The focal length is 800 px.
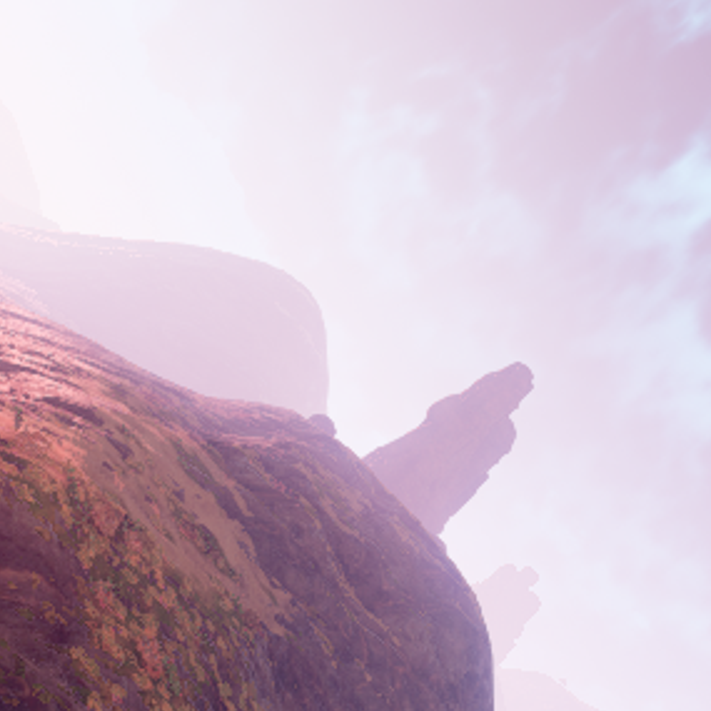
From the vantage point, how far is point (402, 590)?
61.5m

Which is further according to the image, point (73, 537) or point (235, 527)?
point (235, 527)

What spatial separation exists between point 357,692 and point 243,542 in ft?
38.1

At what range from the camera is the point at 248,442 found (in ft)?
210

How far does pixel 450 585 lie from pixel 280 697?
30812mm

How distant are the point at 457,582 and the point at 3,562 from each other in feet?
172

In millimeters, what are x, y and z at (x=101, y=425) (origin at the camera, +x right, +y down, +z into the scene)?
(-13287, 3833, 41017)

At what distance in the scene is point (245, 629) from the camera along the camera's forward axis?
38382 millimetres

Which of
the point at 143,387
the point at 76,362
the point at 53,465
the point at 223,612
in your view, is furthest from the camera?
the point at 143,387

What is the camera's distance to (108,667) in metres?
26.0

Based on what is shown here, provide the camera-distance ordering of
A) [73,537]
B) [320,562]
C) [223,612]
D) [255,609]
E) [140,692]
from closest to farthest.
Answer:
[140,692], [73,537], [223,612], [255,609], [320,562]

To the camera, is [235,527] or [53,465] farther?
[235,527]

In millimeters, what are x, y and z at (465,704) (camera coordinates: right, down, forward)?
(8277, 26956, 58992)

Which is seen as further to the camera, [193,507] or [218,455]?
[218,455]

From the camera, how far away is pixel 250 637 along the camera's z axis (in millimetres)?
39140

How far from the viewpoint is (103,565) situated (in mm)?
29789

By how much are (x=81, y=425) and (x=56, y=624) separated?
1521cm

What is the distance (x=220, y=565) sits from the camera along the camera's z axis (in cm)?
4217

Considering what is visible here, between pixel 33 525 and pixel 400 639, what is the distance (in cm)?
3549

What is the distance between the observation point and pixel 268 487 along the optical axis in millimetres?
56499

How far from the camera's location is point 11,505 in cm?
2673

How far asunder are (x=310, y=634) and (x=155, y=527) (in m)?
14.3

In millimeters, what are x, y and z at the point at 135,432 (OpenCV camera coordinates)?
(-12550, 4616, 44849)
